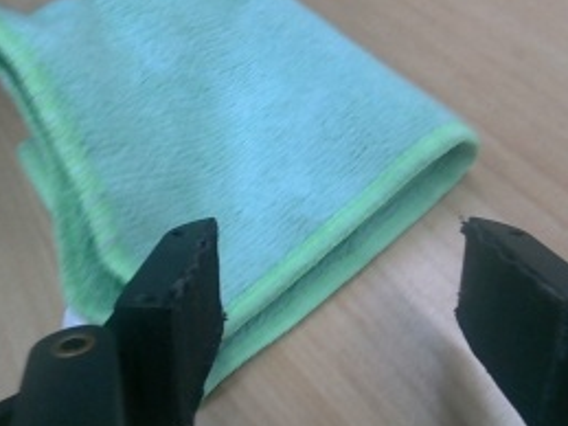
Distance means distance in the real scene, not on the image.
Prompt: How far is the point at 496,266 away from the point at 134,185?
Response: 11.5 cm

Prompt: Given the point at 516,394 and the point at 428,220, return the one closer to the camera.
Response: The point at 516,394

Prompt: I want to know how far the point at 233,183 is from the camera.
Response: 15.9 cm

